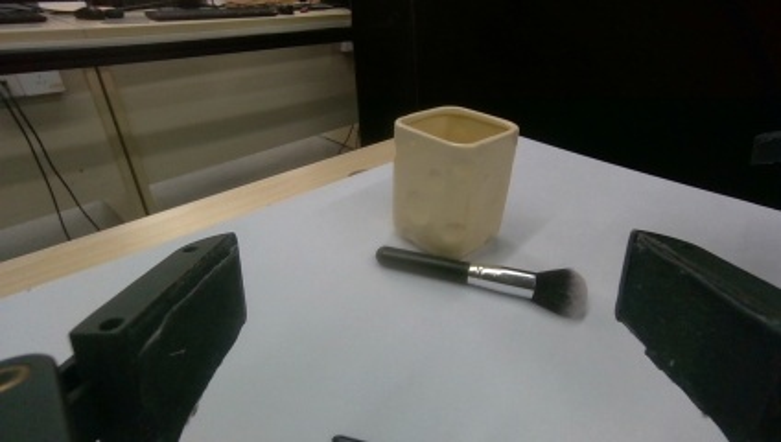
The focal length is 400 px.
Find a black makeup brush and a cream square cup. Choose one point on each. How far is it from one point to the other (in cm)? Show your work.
Black makeup brush: at (555, 288), depth ≈ 29.0 cm
Cream square cup: at (476, 155), depth ≈ 28.8 cm
Gap across the image ≈ 11.2 cm
Depth gap = 29.0 - 28.8 = 0.2 cm
Distance = √(gap across the image² + depth gap²) = √(11.2² + 0.2²) = 11.2 cm
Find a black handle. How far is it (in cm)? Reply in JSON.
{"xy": [448, 269], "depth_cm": 31.8}
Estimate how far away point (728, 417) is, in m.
0.064
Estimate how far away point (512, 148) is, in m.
0.321
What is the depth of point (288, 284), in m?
0.317
